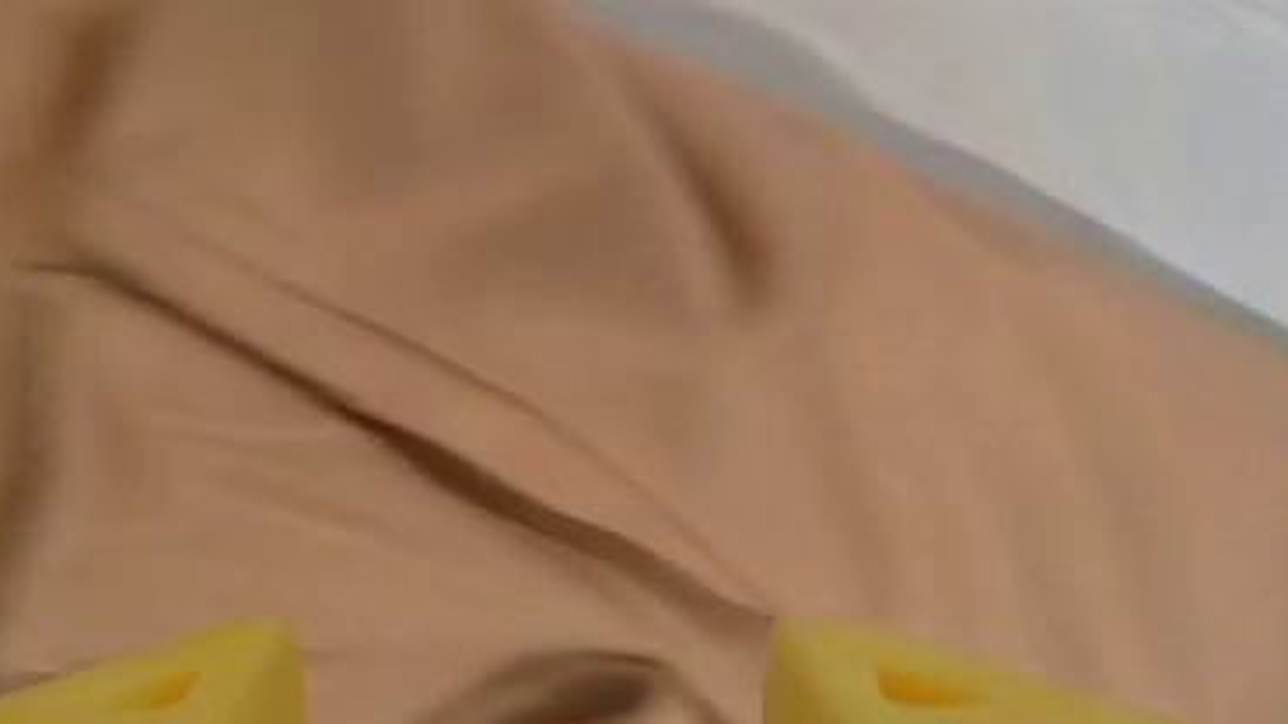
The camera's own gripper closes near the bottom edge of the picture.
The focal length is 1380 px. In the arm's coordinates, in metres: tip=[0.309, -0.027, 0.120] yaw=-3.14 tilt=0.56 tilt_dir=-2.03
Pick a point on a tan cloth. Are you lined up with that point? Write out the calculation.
Tan cloth: at (236, 257)
Where the gripper would land: (331, 451)
Error right in the picture ≈ -0.014 m
Error up in the picture ≈ 0.028 m
Picture right, in the arm's axes = (cos(yaw), sin(yaw)) = (cos(-3.14), sin(-3.14)) = (-1.000, -0.002)
Picture up, in the arm's axes = (-sin(yaw), cos(yaw)) = (0.002, -1.000)
Move = error right × picture right + error up × picture up = -0.014 × (-1.000, -0.002) + 0.028 × (0.002, -1.000) = (0.014, -0.028) m
Goal = tip + move = (0.309, -0.027) + (0.014, -0.028) = (0.323, -0.055) m
Distance to move = √(0.014² + (-0.028)²) = 0.031 m
Lined up (within 0.02 m)? 0.031 ≥ 0.02, so no
